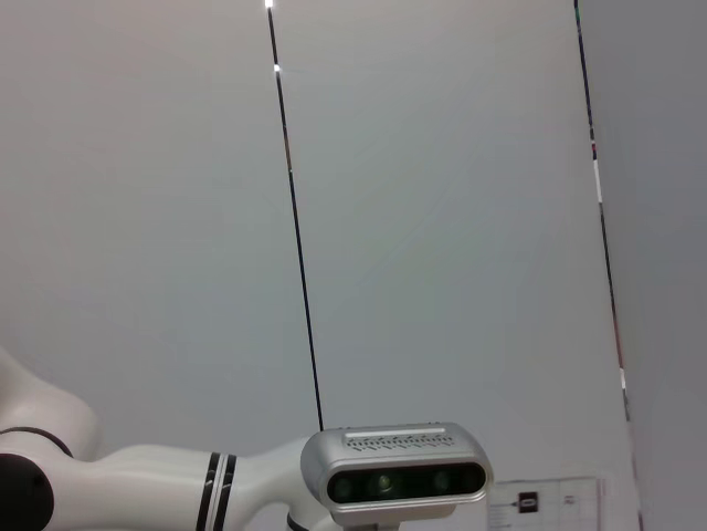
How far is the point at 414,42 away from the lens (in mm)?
872

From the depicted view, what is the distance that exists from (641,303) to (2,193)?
777 mm

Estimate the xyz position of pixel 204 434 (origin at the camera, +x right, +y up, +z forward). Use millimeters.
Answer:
(-192, -204, 825)

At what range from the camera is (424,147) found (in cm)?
86.7

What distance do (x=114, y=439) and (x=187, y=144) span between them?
37.0 centimetres

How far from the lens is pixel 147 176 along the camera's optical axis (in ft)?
2.714

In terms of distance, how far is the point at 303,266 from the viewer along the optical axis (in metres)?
0.846

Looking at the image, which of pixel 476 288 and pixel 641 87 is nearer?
pixel 641 87

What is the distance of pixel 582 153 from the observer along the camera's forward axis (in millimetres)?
885

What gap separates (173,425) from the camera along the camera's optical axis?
0.821 meters

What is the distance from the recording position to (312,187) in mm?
851

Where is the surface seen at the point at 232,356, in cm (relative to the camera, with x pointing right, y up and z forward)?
(-15.9, -11.1, 83.1)

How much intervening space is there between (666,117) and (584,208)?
0.602 feet

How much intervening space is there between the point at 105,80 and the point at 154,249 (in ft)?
0.705

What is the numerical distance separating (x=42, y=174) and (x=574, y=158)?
0.668 meters

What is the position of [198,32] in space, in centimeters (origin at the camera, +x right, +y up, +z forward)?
(-20.4, 29.4, 84.4)

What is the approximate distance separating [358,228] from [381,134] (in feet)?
0.411

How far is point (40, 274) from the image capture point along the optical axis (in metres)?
0.807

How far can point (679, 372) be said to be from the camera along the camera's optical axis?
751 mm
